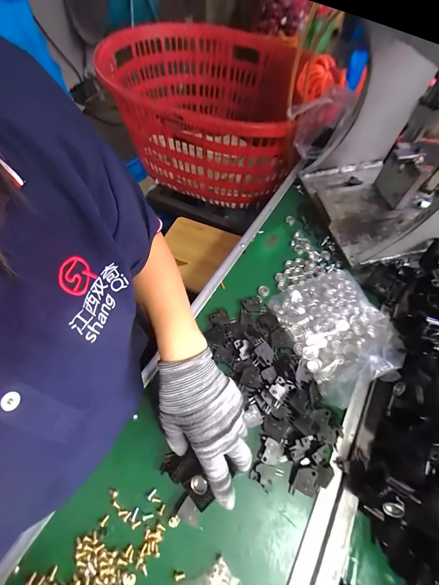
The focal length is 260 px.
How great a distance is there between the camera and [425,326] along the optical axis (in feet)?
1.116

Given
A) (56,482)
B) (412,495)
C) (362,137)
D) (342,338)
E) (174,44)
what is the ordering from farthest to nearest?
(174,44) → (362,137) → (342,338) → (412,495) → (56,482)

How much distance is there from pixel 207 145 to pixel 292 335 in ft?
1.668

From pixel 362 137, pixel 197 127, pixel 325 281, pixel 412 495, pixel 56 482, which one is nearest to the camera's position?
pixel 56 482

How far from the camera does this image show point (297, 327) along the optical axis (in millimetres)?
388

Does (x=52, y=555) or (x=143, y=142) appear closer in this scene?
(x=52, y=555)

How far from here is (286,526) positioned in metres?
0.290

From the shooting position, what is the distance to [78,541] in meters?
0.275

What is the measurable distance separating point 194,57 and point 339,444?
1.164 m

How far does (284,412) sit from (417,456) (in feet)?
0.466

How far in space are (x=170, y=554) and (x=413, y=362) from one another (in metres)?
0.355

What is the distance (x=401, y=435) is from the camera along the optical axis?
0.302m

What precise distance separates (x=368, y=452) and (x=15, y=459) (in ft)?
1.195

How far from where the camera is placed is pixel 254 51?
782mm

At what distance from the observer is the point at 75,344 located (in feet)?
0.654

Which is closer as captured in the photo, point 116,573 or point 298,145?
point 116,573

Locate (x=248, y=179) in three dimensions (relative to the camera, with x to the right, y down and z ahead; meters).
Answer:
(0.085, -0.338, 0.769)

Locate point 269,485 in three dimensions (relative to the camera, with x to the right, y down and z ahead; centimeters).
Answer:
(5.9, 22.7, 30.3)

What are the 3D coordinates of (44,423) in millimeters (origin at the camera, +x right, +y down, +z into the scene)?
(-127, 95, 187)

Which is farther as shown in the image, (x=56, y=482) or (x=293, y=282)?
(x=293, y=282)

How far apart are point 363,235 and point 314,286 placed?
5.98 inches

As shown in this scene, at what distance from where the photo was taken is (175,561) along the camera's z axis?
0.271 m

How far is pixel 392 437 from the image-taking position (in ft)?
1.019
